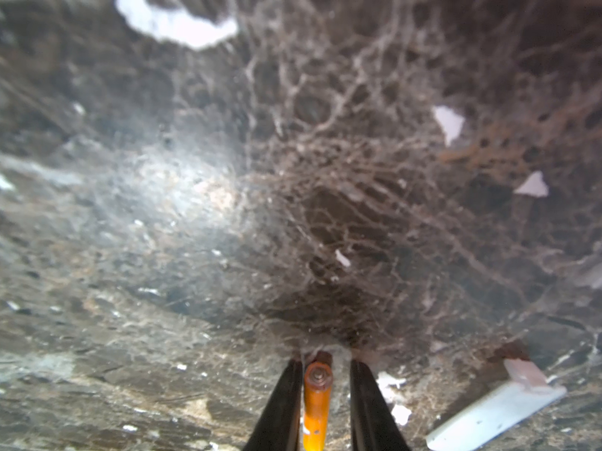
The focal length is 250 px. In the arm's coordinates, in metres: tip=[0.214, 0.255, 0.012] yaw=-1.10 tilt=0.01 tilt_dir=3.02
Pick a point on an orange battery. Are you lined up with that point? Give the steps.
Orange battery: at (318, 374)
Where the gripper would land: (321, 378)
Error right in the image ≈ -0.001 m
Error up in the image ≈ 0.005 m
Image right, in the arm's axes = (cos(yaw), sin(yaw)) = (cos(-1.10), sin(-1.10)) = (0.454, -0.891)
Image up, in the arm's axes = (-sin(yaw), cos(yaw)) = (0.891, 0.454)
Move = error right × image right + error up × image up = -0.001 × (0.454, -0.891) + 0.005 × (0.891, 0.454) = (0.004, 0.003) m
New position = tip + move = (0.214, 0.255) + (0.004, 0.003) = (0.218, 0.258) m
Length of the move = √(0.004² + 0.003²) = 0.005 m
Lined up (within 0.02 m)? 0.005 < 0.02, so yes
